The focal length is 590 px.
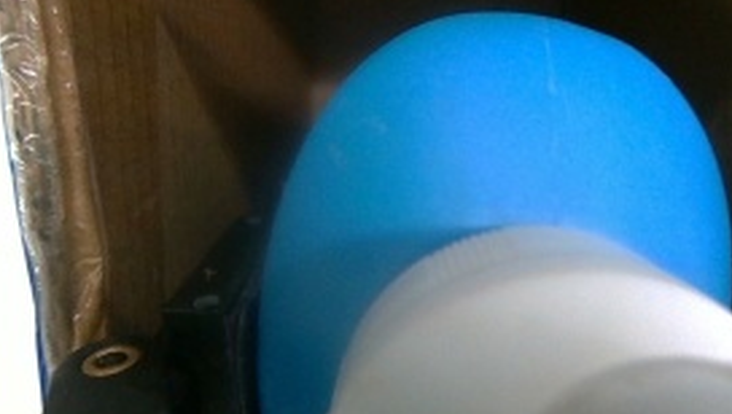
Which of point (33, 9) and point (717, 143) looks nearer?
point (33, 9)

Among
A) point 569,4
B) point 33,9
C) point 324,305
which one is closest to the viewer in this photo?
point 33,9

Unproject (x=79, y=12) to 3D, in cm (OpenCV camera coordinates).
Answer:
(-3.2, -2.2, 6.6)

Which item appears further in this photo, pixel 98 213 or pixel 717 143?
pixel 717 143

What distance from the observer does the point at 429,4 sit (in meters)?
0.22

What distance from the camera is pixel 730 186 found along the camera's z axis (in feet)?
0.29

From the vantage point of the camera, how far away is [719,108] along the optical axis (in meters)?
0.10

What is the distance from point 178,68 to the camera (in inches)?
3.76

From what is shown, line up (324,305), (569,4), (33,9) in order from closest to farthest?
(33,9) → (324,305) → (569,4)

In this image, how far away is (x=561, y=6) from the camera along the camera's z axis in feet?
0.69

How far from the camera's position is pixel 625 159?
0.08 metres

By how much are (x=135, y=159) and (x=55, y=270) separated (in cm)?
2.0

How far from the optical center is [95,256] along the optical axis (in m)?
0.07

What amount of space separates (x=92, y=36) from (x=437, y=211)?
0.153 ft

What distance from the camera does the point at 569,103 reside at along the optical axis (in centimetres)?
7.9

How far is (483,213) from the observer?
0.252 ft

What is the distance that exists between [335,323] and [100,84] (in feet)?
0.14

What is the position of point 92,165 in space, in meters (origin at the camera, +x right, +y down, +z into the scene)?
(-0.031, -0.005, 0.069)

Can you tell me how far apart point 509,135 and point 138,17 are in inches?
2.07

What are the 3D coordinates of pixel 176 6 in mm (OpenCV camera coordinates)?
(-30, -31, 94)

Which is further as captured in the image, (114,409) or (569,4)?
(569,4)
